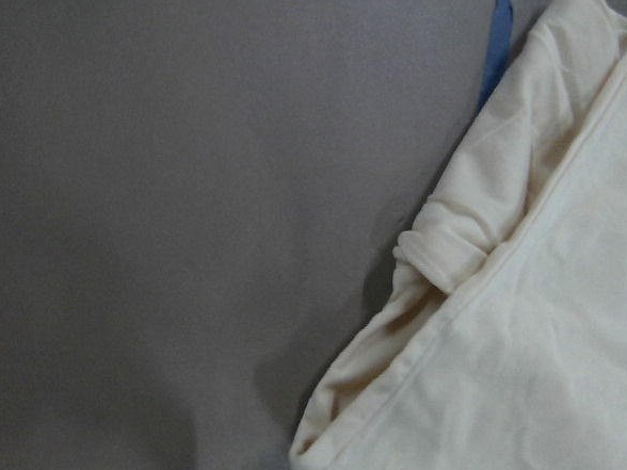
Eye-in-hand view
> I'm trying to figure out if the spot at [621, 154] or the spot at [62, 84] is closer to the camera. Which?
spot at [62, 84]
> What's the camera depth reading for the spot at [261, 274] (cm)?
16.8
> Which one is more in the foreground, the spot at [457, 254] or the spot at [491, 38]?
spot at [457, 254]
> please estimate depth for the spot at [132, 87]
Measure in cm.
15.9
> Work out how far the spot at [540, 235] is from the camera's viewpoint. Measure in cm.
17.6
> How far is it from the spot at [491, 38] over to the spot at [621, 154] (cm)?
7.2
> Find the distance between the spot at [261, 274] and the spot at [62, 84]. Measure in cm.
8.6
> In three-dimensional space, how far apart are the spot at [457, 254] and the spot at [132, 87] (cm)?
11.9
